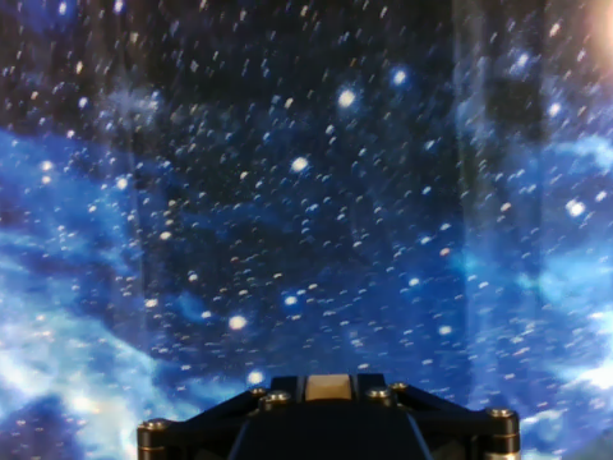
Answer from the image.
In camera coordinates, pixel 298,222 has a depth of 0.376 m.
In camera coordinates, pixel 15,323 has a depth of 0.380 m.
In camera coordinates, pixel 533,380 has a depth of 0.375 m.
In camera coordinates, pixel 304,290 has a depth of 0.377 m.
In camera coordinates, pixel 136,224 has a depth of 0.376 m.
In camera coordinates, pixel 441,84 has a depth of 0.370 m.
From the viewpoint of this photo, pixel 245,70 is 0.373 m away.
